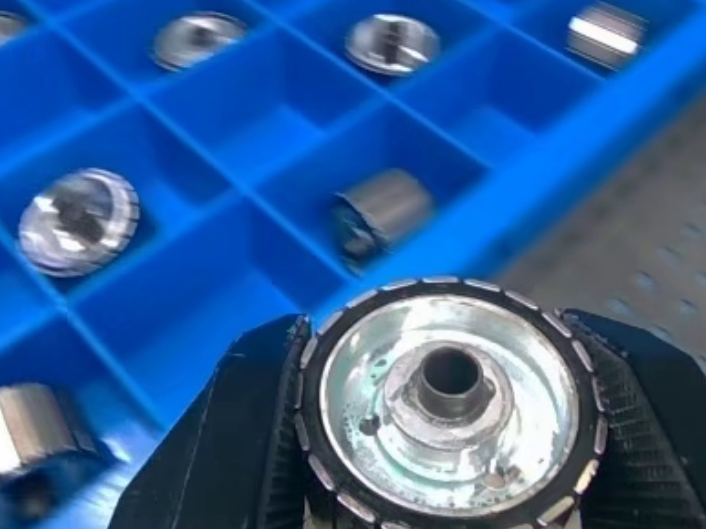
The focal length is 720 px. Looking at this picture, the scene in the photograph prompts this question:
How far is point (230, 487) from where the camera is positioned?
64mm

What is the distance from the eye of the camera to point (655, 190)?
262 mm

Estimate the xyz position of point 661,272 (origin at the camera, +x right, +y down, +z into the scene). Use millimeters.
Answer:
(104, 3, 244)

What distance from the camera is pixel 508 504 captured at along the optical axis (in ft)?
0.242

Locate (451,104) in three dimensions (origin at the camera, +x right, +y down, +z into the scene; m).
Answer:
(0.036, -0.058, 0.260)

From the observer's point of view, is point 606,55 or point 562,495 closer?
point 562,495

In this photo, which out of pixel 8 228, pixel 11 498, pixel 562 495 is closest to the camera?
pixel 562 495

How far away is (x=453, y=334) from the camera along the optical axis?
89 millimetres

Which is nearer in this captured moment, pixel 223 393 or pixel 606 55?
pixel 223 393

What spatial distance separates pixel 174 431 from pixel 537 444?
0.038 meters

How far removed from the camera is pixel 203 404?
75mm

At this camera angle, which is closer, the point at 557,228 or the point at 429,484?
the point at 429,484

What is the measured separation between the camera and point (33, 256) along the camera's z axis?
0.695ft

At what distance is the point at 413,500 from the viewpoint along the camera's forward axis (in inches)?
2.92

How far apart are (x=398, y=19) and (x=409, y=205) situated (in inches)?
3.56

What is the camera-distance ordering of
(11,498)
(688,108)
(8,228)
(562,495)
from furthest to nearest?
(688,108)
(8,228)
(11,498)
(562,495)

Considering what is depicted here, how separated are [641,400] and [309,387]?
0.035 metres

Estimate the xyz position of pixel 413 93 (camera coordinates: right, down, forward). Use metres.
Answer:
(0.020, -0.057, 0.240)

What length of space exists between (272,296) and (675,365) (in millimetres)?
157

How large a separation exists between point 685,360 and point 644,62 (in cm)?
18.2

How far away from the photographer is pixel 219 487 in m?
0.064

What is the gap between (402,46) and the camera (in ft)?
0.885
